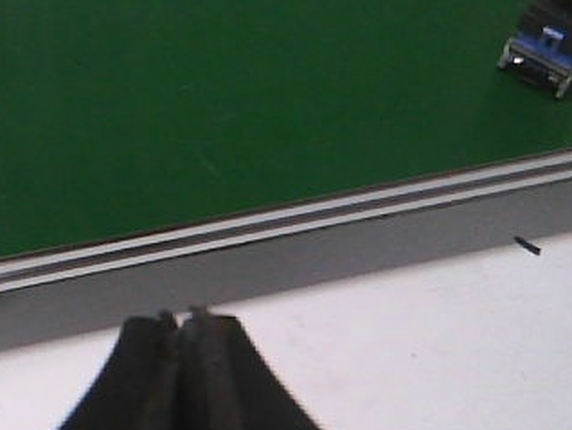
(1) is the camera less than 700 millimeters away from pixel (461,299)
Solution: yes
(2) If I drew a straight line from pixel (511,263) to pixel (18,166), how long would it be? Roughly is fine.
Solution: They're about 227 millimeters apart.
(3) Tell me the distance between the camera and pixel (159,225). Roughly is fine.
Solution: About 325 millimeters.
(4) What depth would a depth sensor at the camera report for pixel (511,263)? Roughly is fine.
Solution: Its depth is about 421 millimeters.
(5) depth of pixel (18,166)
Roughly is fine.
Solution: Its depth is about 332 millimeters.
